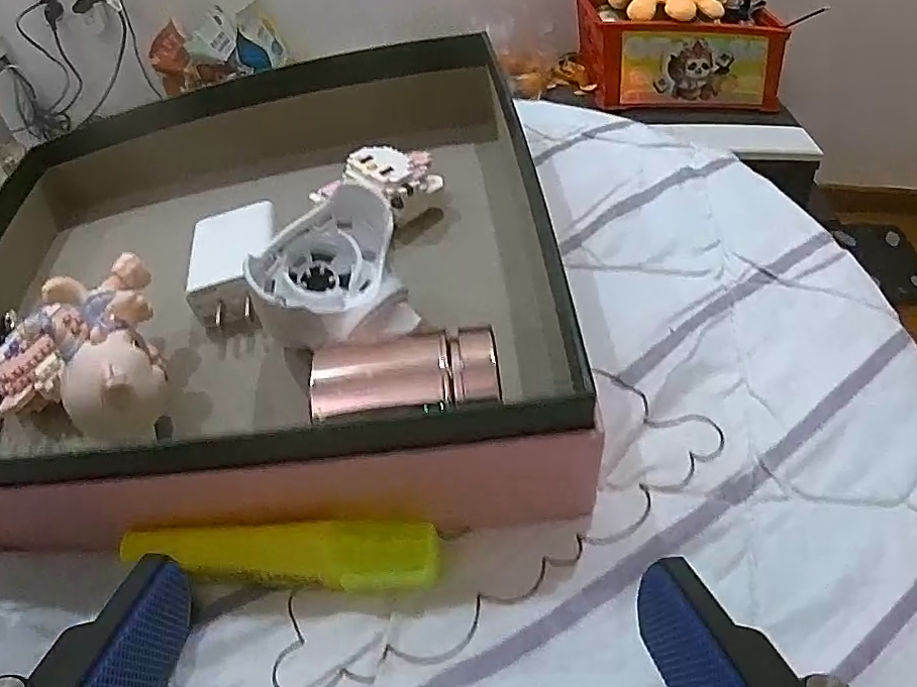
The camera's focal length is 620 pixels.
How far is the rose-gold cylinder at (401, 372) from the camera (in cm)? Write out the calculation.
Physical size ~ 5.2 cm
Edge pixels: (308, 383), (497, 361)
Size in pixels = sqrt((497 - 308)**2 + (383 - 361)**2) = 190 px
Depth = focal length * physical size / size in pixels = 620 * 5.2 / 190 = 17.0 cm
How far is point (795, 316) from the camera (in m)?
0.21
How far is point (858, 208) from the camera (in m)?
1.21
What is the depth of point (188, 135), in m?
0.32
